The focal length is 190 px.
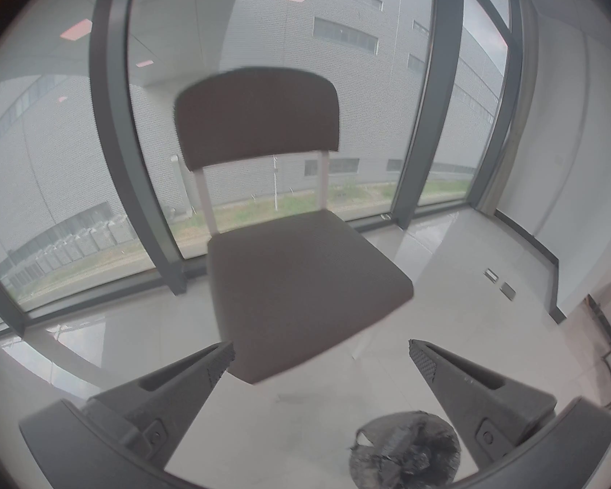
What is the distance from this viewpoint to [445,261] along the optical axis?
1.064m

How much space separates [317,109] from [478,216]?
2.357 meters

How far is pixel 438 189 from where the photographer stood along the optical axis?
4.793 ft

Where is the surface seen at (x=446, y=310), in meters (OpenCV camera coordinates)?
(0.719, 0.336, 0.777)

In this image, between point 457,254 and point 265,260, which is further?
point 457,254

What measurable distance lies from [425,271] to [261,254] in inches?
40.06

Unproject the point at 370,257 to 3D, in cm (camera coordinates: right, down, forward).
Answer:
(14.7, 2.9, 40.8)

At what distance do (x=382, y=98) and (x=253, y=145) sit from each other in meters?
0.859

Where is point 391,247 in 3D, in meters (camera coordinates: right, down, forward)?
(0.562, 0.014, 1.158)

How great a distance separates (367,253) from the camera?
16.46 inches

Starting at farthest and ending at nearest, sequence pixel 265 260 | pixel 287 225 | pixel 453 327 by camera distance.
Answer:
pixel 453 327
pixel 287 225
pixel 265 260

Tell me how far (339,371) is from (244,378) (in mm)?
499

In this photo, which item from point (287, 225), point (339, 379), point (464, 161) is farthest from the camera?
point (464, 161)

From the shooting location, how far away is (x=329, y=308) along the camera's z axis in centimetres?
30.2

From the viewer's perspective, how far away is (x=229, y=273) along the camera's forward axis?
1.159ft

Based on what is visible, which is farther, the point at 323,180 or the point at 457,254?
the point at 457,254

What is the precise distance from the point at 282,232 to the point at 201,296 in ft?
2.022

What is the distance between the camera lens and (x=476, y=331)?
0.669 m

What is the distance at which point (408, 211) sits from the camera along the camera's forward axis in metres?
1.224

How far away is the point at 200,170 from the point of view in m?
0.383

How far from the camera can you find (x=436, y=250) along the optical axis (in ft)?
3.795

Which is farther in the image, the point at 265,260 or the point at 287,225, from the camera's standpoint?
the point at 287,225

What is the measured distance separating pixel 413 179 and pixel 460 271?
0.684 metres
